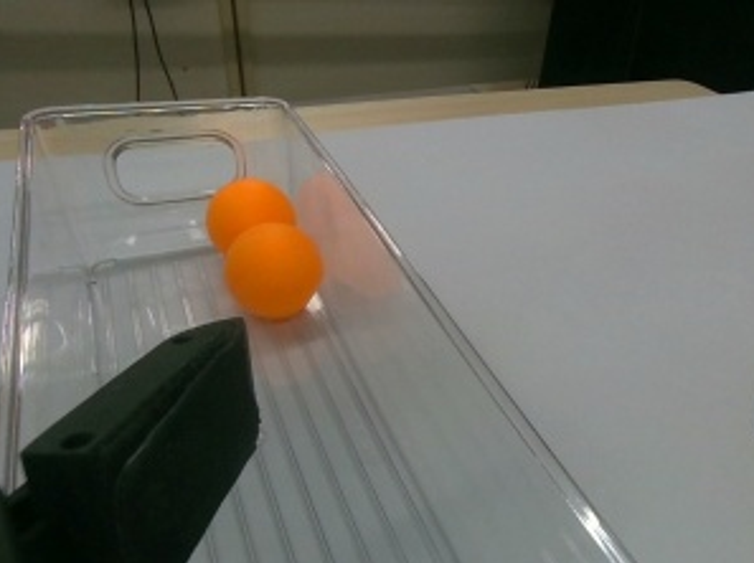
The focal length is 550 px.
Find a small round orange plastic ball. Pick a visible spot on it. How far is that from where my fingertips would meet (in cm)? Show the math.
Where the fingertips would meet: at (499, 341), depth: about 11.4 cm
Small round orange plastic ball: at (275, 270), depth: about 22.0 cm
Ahead = object depth - fingertip depth = 22.0 - 11.4 = 10.6 cm
Right of the fingertips: about -8.0 cm
Down from the fingertips: about -2.1 cm
Total distance = sqrt(ahead^2 + right^2 + down^2) = sqrt(10.6^2 + (-8.0)^2 + (-2.1)^2) = 13.4 cm
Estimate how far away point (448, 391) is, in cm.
22.6
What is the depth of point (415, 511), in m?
0.18
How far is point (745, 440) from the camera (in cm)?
22.7
